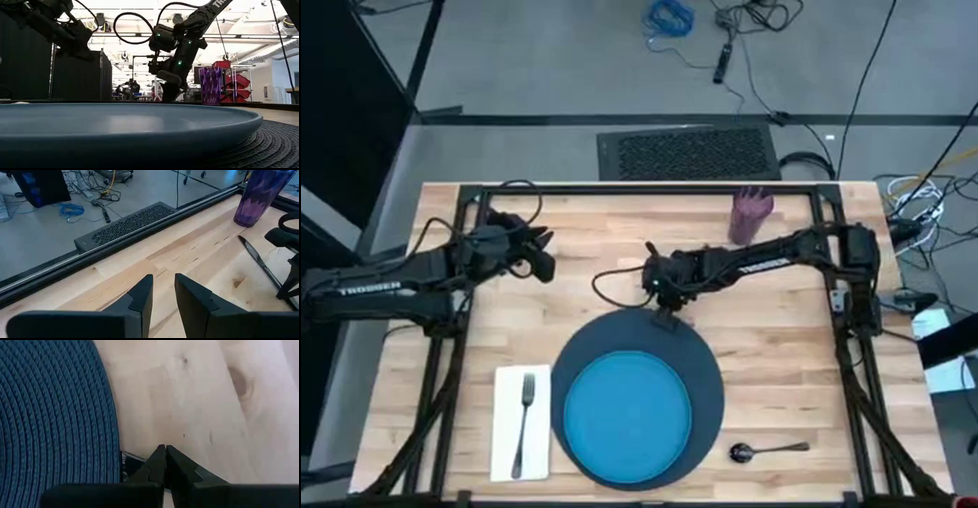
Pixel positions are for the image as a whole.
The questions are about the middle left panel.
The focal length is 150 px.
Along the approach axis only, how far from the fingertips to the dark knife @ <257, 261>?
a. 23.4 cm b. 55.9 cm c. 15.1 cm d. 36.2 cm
a.
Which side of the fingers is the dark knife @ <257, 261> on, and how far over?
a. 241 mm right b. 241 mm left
a.
